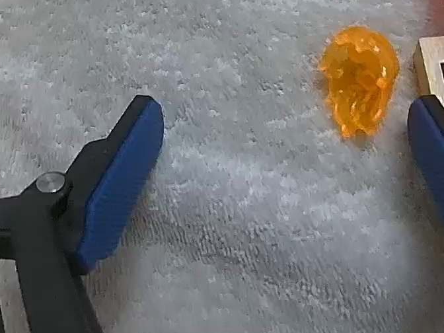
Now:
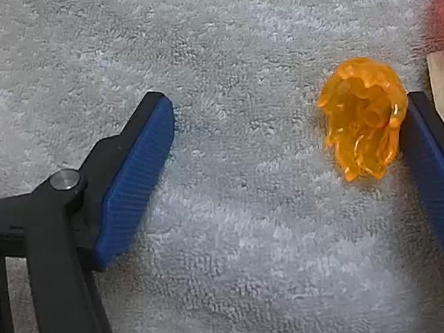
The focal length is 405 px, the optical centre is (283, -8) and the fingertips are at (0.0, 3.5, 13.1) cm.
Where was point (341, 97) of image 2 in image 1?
[341, 63]
